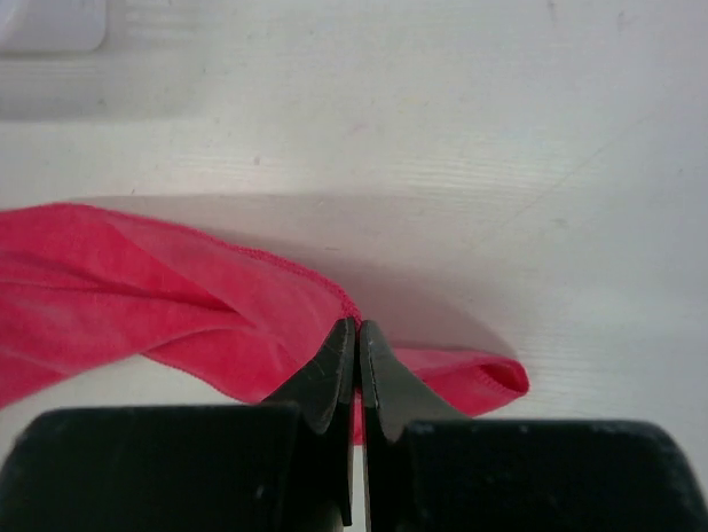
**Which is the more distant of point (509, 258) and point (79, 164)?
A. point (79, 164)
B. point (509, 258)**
A

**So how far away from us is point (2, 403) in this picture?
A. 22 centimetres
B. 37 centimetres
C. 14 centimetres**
B

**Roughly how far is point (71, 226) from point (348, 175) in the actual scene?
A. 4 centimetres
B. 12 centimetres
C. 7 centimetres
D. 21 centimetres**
D

